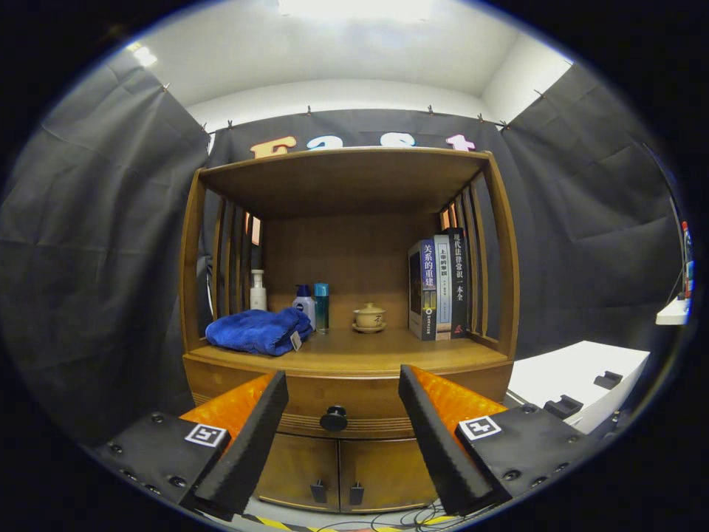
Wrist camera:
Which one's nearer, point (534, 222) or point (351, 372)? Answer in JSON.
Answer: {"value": "point (351, 372)"}
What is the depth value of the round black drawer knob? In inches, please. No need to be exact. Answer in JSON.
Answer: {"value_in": 10}
